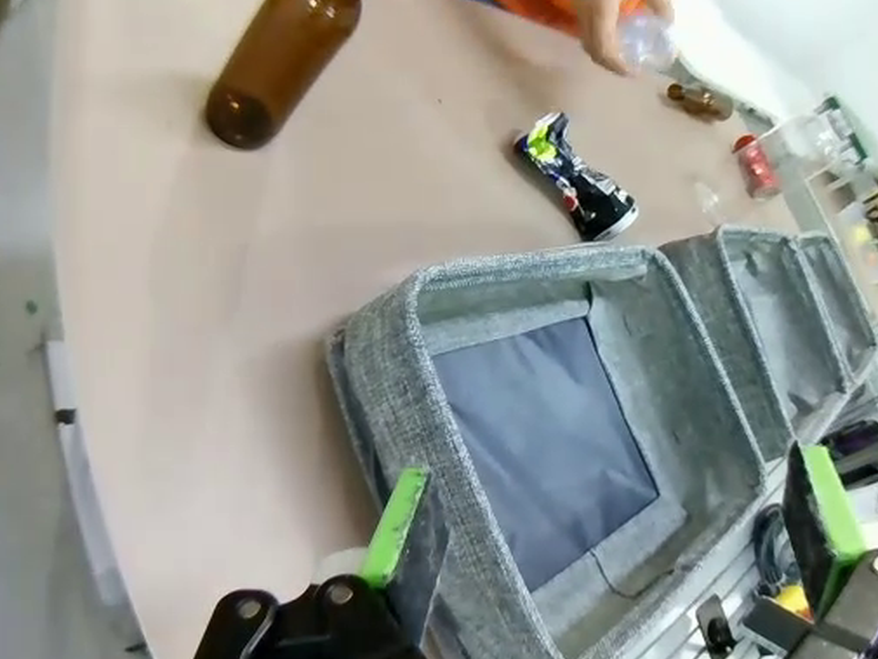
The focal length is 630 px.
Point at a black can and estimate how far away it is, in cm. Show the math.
Location: (578, 185)
Edges: (532, 127), (618, 233)
Size in the image = √((618 − 532)² + (233 − 127)²) = 136 px
Actual size ≈ 12.6 cm
Depth = focal length × actual size ÷ size in the image = 630 × 12.6 ÷ 136 = 58.4 cm
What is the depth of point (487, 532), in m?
0.271
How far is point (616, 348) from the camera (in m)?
0.535
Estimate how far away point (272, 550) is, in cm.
28.7
